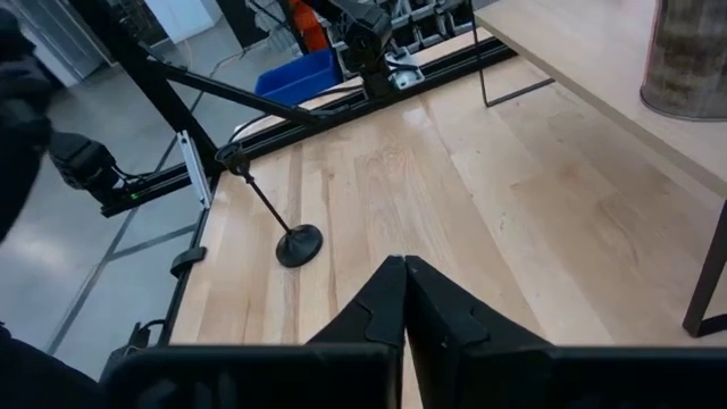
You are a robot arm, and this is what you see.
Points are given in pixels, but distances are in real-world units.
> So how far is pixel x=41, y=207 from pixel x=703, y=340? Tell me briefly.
Just about 4.81 m.
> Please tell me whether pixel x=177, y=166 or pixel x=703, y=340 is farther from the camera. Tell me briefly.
The farther one is pixel x=177, y=166.
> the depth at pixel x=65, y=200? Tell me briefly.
Somewhere near 3.50 m.
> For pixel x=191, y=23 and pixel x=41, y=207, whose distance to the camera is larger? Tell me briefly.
I think pixel x=191, y=23.
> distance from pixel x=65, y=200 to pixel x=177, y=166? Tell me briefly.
Looks like 3.68 m.
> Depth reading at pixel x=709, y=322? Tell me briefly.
It's about 0.28 m away.
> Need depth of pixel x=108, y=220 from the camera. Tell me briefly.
2.89 m or so.
